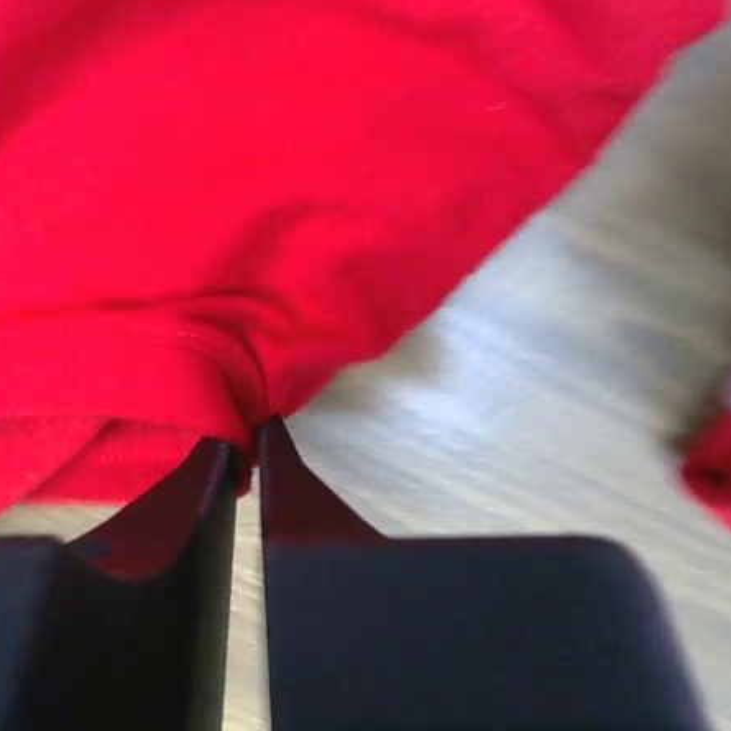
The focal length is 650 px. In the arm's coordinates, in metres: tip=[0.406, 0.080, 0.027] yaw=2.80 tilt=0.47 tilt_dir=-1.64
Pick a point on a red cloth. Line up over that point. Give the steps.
Red cloth: at (89, 201)
Where the gripper would land: (252, 411)
Gap right in the image ≈ -0.033 m
Gap up in the image ≈ 0.051 m
Image right, in the arm's axes = (cos(yaw), sin(yaw)) = (cos(2.80), sin(2.80)) = (-0.942, 0.335)
Image up, in the arm's axes = (-sin(yaw), cos(yaw)) = (-0.335, -0.942)
Move = gap right × image right + gap up × image up = -0.033 × (-0.942, 0.335) + 0.051 × (-0.335, -0.942) = (0.014, -0.059) m
Goal = tip + move = (0.406, 0.080) + (0.014, -0.059) = (0.420, 0.021) m
Length of the move = √(0.014² + (-0.059)²) = 0.061 m
Lined up before moving (within 0.02 m)? 0.061 ≥ 0.02, so no
